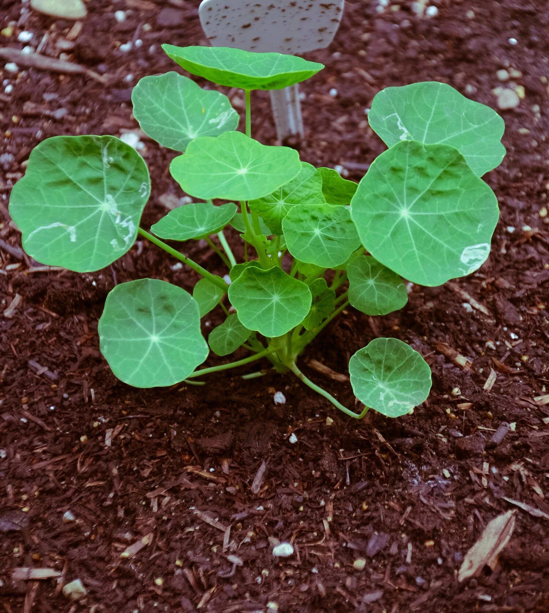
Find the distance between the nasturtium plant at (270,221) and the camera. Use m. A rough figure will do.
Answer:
0.31
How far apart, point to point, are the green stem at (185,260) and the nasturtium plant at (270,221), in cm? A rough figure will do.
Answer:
4
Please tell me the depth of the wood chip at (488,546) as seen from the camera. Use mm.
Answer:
307
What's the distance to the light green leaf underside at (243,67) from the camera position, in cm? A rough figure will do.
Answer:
29
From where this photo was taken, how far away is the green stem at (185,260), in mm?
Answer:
309
